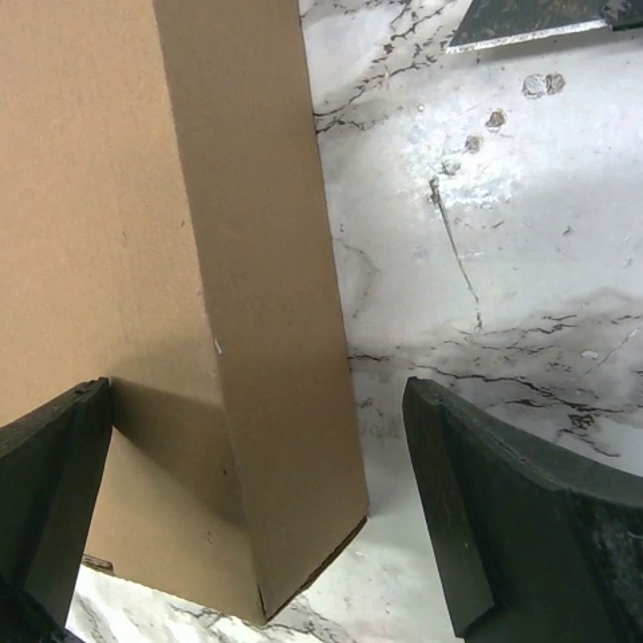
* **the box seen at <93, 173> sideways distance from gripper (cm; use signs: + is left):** 4.4
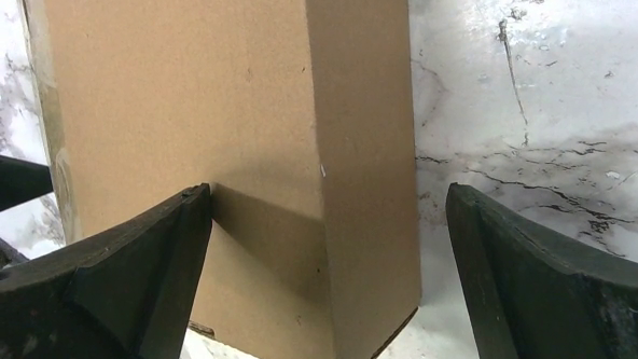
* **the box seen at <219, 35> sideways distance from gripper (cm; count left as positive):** 3.5
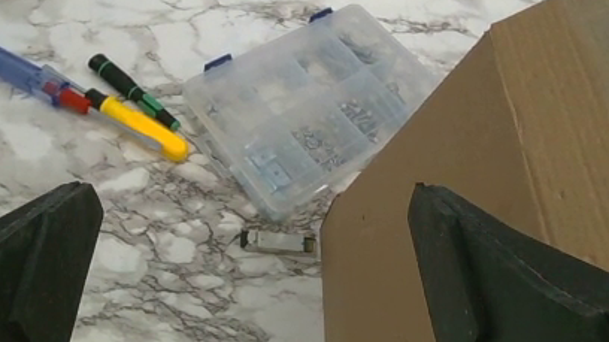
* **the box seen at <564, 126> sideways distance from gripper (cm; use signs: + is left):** -11.9
